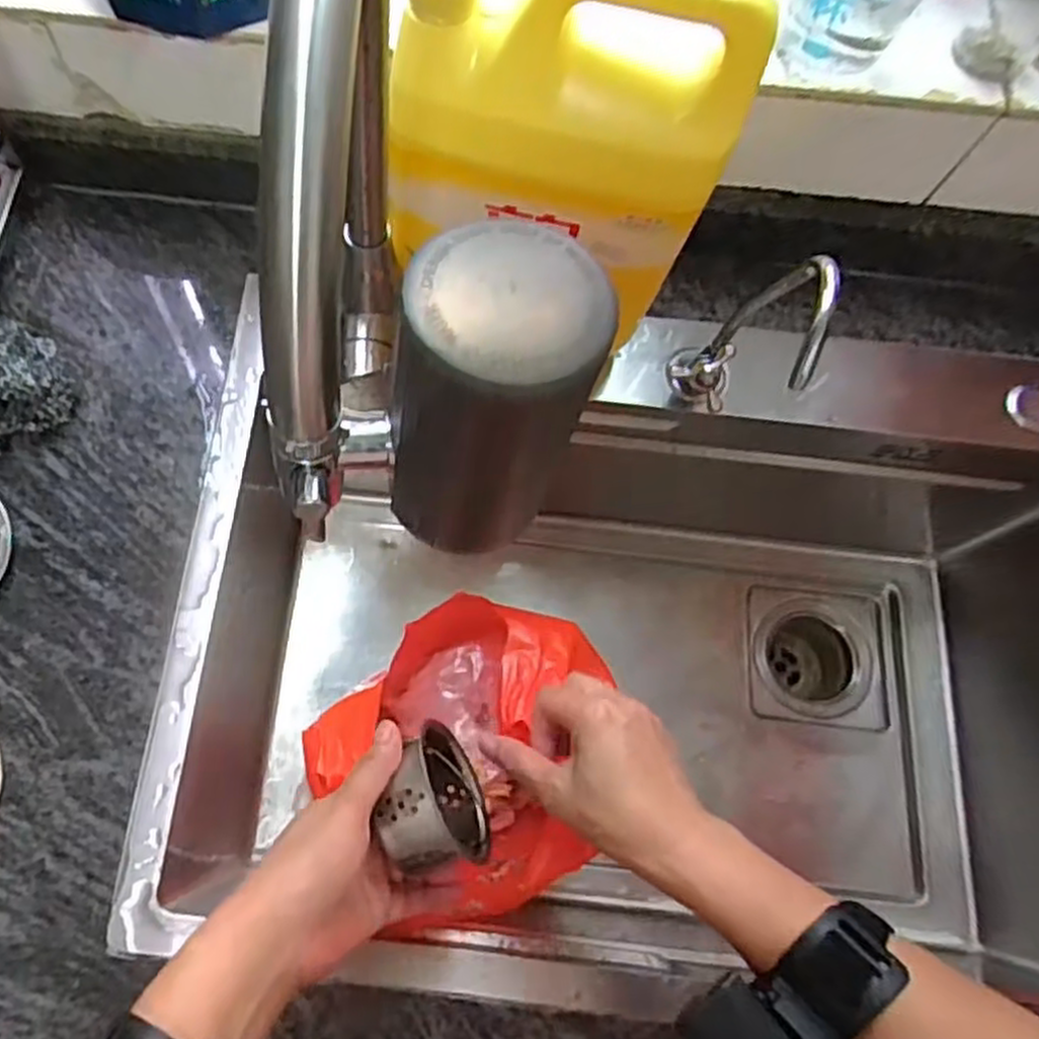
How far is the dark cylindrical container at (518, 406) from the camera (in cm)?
26.4
